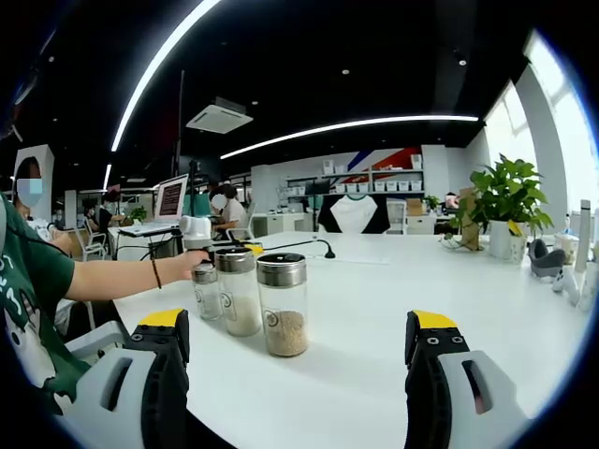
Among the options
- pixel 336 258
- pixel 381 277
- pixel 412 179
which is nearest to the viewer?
pixel 381 277

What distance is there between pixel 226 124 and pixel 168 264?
3.499 metres

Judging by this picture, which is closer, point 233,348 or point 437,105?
point 233,348

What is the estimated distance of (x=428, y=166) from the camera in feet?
13.514

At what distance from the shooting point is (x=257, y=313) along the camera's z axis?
0.253m

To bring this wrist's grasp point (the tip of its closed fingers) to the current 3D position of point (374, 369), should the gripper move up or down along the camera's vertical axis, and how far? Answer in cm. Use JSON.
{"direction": "down", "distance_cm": 10.3}

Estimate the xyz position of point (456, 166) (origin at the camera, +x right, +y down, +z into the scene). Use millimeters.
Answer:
(4096, -1524, 3728)

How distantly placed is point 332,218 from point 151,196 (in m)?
6.213

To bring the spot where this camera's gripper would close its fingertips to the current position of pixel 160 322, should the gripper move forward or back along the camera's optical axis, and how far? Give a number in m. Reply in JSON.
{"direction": "back", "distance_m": 0.048}

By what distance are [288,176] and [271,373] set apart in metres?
5.933

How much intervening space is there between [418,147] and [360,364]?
18.330ft

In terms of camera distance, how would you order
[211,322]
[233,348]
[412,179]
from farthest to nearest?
[412,179]
[211,322]
[233,348]

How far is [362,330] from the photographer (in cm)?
24.2

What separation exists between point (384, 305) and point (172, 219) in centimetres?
94.4

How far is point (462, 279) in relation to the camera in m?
0.341

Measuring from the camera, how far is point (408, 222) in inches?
103.79

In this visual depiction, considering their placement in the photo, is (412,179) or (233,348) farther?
(412,179)

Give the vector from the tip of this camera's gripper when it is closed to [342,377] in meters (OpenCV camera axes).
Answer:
(0.035, 0.104, 0.030)

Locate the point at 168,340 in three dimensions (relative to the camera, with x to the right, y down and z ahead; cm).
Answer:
(-6.0, 5.3, 6.5)

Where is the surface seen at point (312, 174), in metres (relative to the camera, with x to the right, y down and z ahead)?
(0.410, -1.450, 5.550)

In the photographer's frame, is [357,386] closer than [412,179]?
Yes

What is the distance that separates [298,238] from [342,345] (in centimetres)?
89.2

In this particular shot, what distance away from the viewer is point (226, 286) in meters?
0.233

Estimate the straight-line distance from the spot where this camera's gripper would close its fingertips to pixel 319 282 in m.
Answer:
0.329

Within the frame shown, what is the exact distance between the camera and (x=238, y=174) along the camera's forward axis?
6.109 meters

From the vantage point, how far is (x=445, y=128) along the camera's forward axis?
3.399 m

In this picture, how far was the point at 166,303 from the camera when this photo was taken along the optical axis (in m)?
0.310
